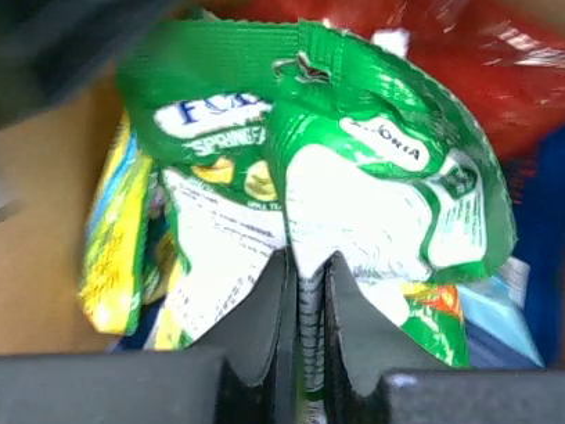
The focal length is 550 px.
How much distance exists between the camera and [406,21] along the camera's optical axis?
14.6cm

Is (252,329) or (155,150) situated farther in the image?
(155,150)

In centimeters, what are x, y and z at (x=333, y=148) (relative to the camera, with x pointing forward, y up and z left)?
(12.7, 1.5, -1.2)

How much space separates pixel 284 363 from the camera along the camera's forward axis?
0.244 ft

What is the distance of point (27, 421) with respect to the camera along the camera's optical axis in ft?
0.109

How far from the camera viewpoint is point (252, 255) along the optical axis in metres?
0.141

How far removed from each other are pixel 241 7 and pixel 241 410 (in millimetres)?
138

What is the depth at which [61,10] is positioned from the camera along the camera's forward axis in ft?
0.314

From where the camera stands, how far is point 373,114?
0.412 ft

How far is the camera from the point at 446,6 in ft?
0.469

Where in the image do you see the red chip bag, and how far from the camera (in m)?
(490, 53), 0.144 m

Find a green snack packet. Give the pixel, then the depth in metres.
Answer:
[393,171], 0.128 metres

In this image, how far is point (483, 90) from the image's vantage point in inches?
5.61

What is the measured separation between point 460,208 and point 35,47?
0.321 ft

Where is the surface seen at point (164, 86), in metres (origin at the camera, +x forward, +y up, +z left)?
(0.140, 0.032, 0.030)

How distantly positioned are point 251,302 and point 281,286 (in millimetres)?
11

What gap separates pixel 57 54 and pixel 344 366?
76 mm

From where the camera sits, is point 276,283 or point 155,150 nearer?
point 276,283
